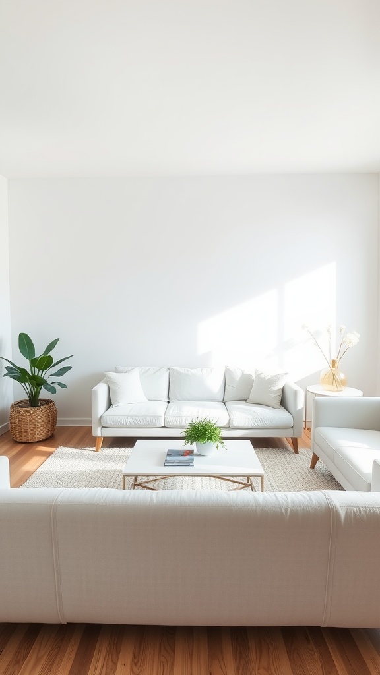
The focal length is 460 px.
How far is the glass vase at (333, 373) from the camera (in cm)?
469.1
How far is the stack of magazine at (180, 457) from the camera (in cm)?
328.9
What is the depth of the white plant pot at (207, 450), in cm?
337.5
